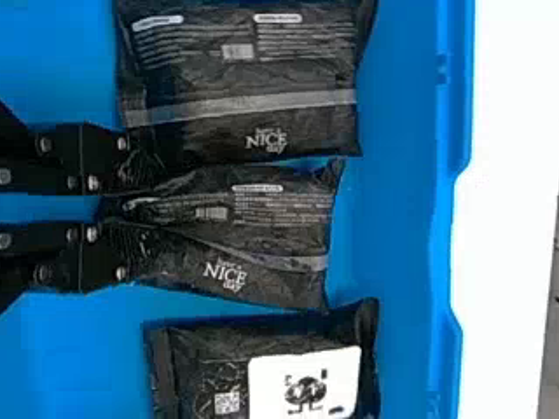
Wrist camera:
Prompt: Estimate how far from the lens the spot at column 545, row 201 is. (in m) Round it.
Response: 0.32 m

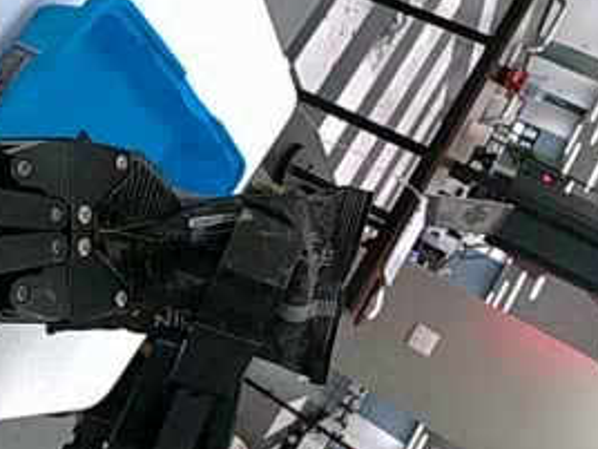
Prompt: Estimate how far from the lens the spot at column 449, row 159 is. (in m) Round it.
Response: 1.55 m

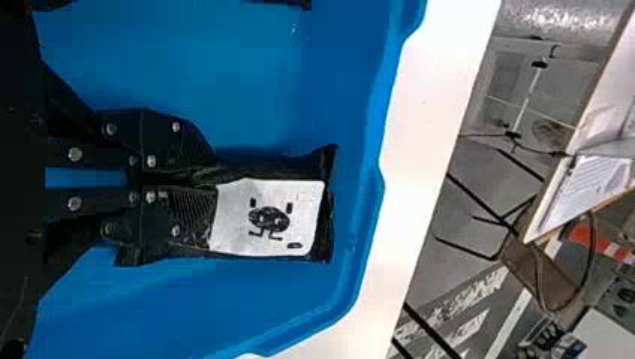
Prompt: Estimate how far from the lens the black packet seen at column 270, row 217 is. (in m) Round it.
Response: 0.16 m

